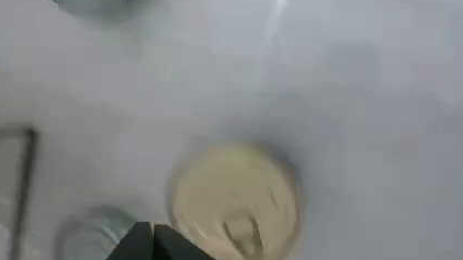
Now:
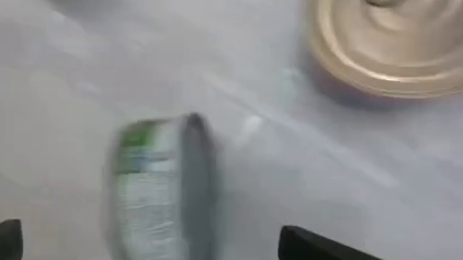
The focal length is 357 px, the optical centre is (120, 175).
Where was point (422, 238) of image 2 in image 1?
out of view
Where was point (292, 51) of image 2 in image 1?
out of view
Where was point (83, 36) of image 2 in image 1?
out of view
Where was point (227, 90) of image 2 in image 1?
out of view
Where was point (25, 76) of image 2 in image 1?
out of view
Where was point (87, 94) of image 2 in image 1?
out of view
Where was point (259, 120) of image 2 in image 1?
out of view
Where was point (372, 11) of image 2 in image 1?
out of view
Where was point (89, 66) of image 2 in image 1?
out of view
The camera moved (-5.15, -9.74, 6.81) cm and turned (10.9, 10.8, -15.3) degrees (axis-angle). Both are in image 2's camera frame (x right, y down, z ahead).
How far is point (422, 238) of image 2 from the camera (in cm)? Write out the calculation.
Match in image 1: out of view, so can't triangulate
Depth by eye ≈ 17.6 cm
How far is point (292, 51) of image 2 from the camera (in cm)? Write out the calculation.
Match in image 1: out of view, so can't triangulate
Depth by eye ≈ 20.1 cm
